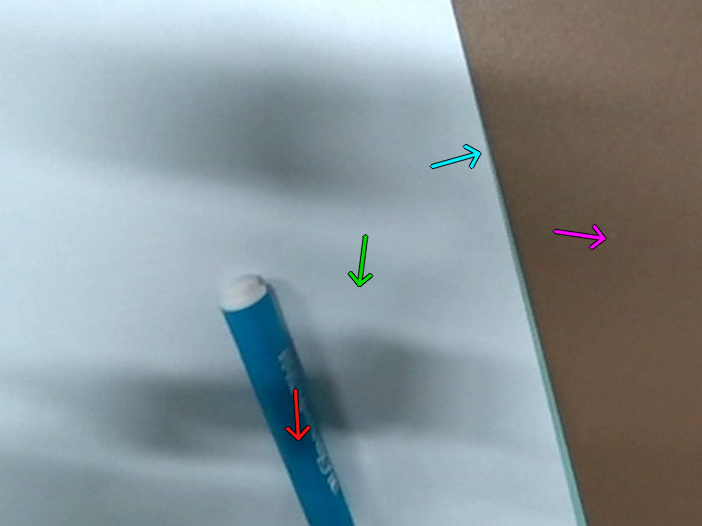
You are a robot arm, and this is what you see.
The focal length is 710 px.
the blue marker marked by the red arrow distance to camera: 22.7 cm.
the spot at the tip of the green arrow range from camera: 22.7 cm.
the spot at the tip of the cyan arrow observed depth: 21.7 cm.
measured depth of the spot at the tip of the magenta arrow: 22.9 cm.
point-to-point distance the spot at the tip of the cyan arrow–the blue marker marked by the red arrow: 10.6 cm.
